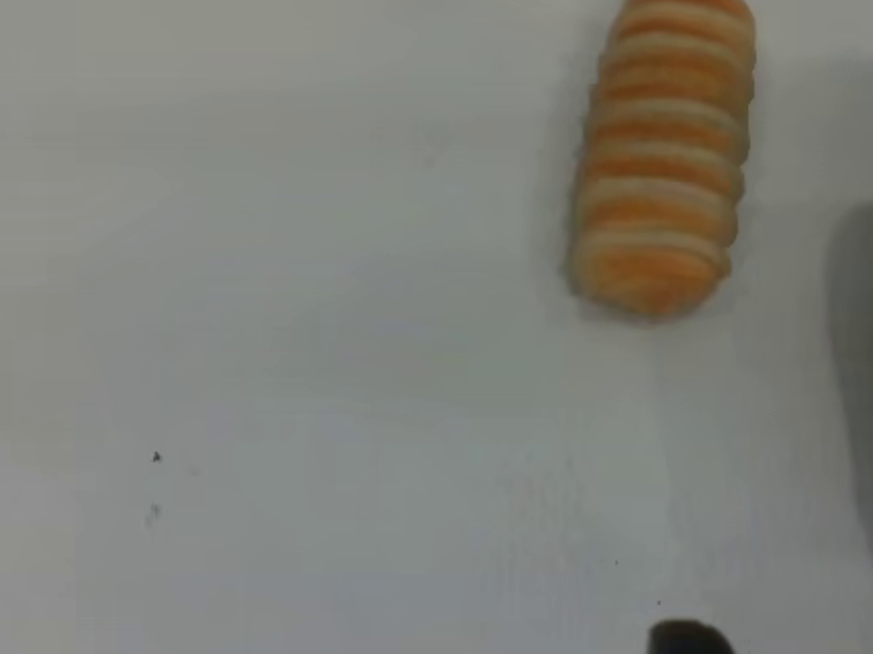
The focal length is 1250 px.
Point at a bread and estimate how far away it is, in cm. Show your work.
Position in the image: (663, 142)
Opposite edges: (582, 134), (744, 158)
Size in pixels = sqrt((744 - 582)^2 + (158 - 134)^2) = 164 px
True size: about 6.4 cm
Depth = focal length * true size / size in pixels = 1250 * 6.4 / 164 = 48.8 cm
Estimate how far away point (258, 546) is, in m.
0.46
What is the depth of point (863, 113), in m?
0.53
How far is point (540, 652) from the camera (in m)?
0.45
